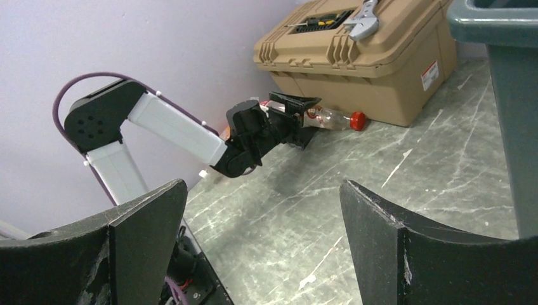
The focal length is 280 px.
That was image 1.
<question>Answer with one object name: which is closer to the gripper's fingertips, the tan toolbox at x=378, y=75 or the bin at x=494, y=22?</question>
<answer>The bin</answer>
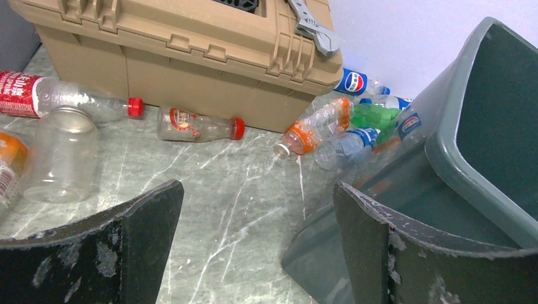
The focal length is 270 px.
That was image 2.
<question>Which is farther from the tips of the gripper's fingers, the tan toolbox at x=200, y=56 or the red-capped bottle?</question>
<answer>The red-capped bottle</answer>
